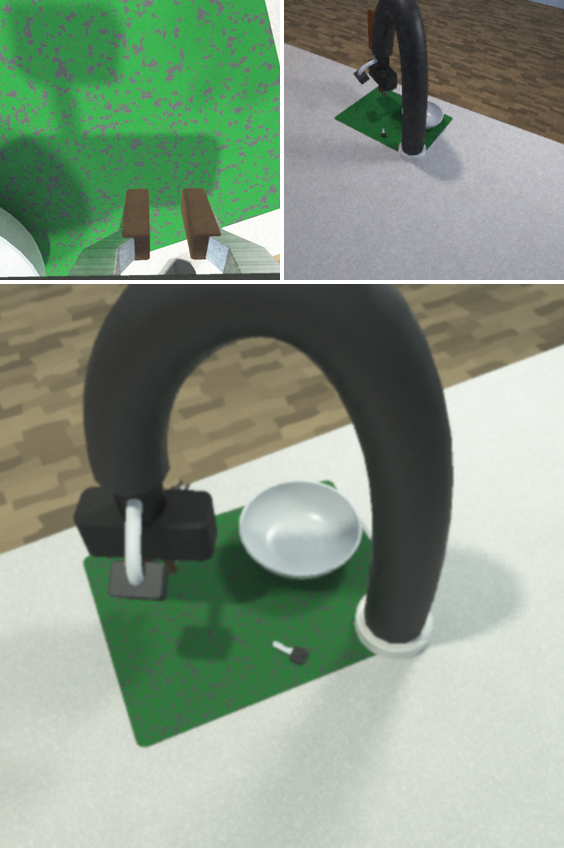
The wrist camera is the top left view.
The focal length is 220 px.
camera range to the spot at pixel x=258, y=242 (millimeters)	197
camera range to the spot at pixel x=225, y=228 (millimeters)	190
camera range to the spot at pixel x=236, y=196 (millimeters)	173
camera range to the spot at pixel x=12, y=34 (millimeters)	126
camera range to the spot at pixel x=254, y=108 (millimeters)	140
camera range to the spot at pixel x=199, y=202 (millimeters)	98
